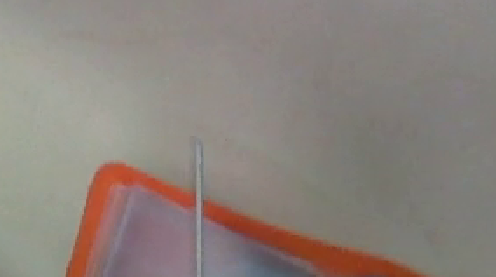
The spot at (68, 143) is 0.0 centimeters above the work surface.
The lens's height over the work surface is 15.9 centimeters.
